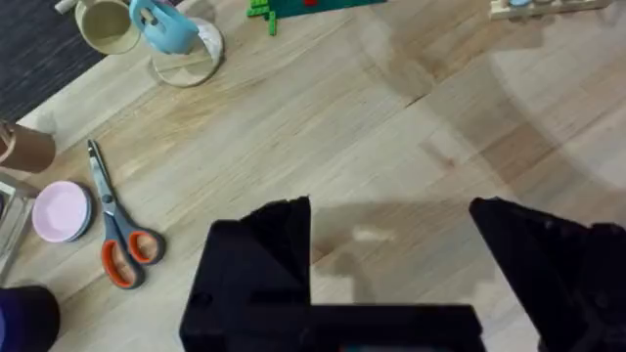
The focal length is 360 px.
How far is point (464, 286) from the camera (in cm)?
37.6
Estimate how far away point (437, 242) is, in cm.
38.9
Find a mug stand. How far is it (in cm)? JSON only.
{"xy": [187, 69], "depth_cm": 47.6}
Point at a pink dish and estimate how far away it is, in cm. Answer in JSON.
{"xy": [60, 211], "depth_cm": 46.7}
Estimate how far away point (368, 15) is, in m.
0.453
